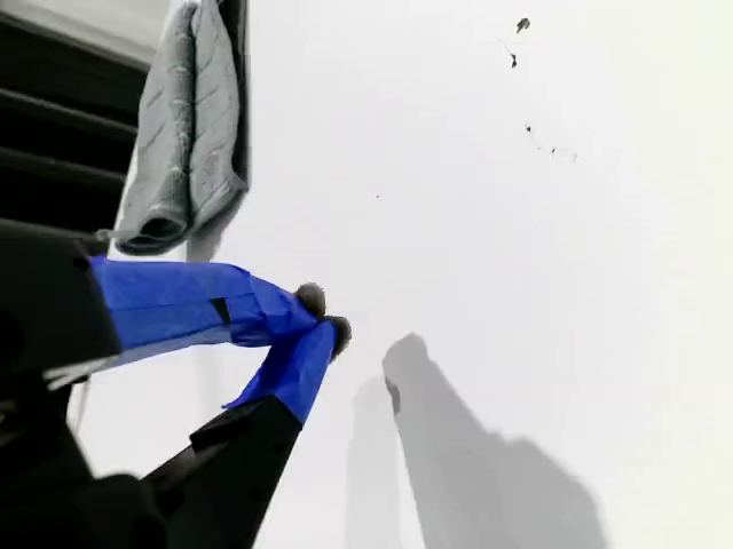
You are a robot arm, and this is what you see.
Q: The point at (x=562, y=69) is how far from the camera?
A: 12.3cm.
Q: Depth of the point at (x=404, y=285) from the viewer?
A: 16.2cm.
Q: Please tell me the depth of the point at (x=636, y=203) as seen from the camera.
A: 10.3cm.
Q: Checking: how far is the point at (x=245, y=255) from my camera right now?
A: 28.0cm.
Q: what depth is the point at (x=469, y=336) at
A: 13.6cm.
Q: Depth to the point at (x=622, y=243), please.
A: 10.4cm.
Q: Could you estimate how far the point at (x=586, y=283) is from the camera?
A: 11.0cm.
